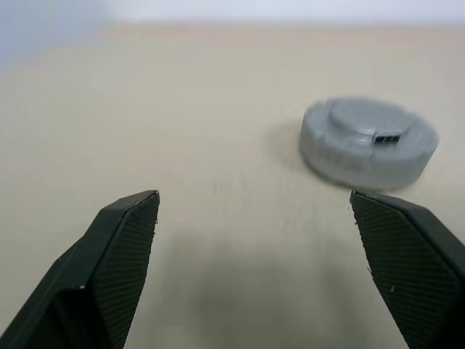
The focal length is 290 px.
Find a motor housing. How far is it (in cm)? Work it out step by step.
Position in the image: (362, 155)
Edges: (300, 133), (432, 154)
Span in pixels = sqrt((432 - 300)^2 + (154 - 133)^2) = 134 px
Physical span ≈ 8.4 cm
Distance = focal length * physical span / span in pixels = 290 * 8.4 / 134 = 18.2 cm
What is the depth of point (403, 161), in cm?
16.8
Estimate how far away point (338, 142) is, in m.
0.18
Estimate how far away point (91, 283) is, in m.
0.06
